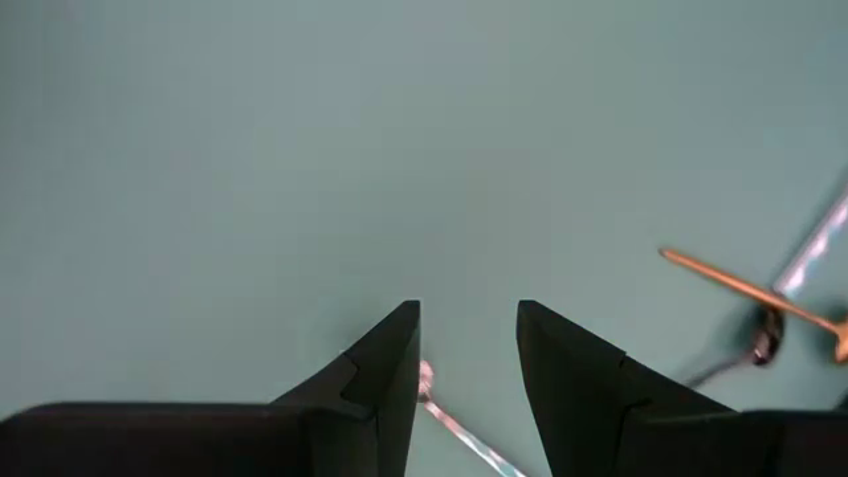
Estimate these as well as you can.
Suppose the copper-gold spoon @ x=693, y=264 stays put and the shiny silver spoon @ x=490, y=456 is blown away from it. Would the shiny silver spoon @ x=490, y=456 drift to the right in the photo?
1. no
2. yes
1
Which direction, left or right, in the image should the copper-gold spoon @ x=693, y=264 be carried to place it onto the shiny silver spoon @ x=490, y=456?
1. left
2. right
1
